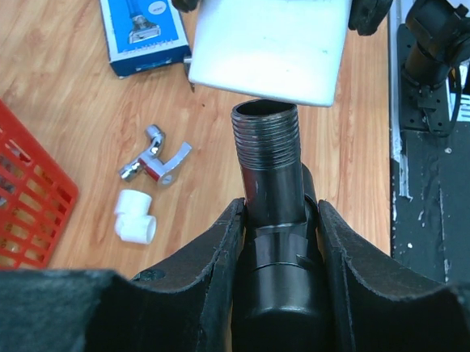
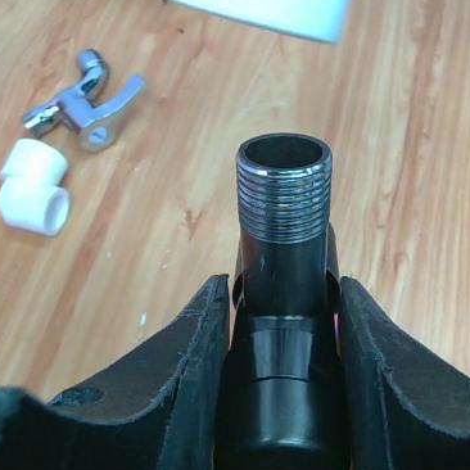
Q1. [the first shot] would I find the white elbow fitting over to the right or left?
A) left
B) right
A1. A) left

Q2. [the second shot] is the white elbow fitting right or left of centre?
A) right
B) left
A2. B) left

